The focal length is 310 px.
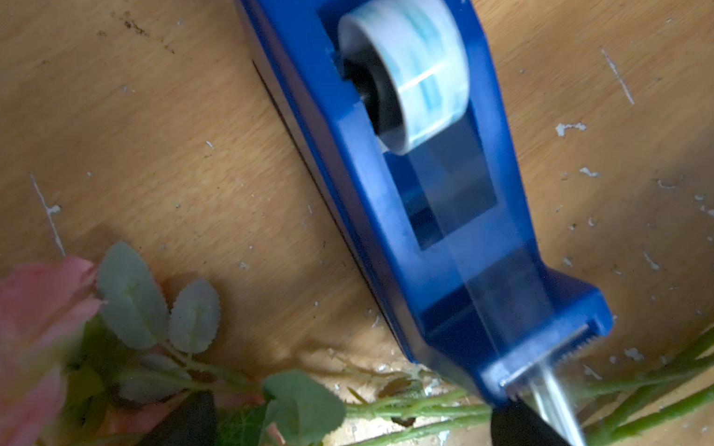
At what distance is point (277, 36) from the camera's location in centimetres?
8.0

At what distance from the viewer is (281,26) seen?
0.257 feet

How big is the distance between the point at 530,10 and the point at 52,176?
0.771 feet

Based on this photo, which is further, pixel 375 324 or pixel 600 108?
pixel 600 108

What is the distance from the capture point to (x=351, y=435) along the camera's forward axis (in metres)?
0.142

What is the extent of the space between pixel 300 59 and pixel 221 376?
119mm

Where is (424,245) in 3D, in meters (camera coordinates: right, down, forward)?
(0.020, 0.006, 0.093)

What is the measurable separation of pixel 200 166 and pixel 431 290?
0.360ft

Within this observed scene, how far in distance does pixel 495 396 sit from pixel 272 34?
0.359 ft

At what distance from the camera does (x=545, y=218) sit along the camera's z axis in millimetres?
161

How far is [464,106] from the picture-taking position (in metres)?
0.084

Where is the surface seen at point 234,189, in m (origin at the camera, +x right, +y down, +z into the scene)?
(-0.055, -0.014, 0.139)

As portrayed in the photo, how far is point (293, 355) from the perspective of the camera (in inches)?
5.52

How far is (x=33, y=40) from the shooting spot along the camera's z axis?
5.13 inches

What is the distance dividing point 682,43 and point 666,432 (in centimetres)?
19.2

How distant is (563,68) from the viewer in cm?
16.5

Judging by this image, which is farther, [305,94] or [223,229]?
[223,229]

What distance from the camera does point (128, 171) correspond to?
0.438 feet

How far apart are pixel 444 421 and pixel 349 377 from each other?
0.164 ft

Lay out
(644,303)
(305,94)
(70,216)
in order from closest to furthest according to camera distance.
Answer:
(305,94), (70,216), (644,303)

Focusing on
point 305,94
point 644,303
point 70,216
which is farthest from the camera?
point 644,303

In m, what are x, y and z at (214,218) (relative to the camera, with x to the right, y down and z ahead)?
(-0.064, -0.002, 0.138)
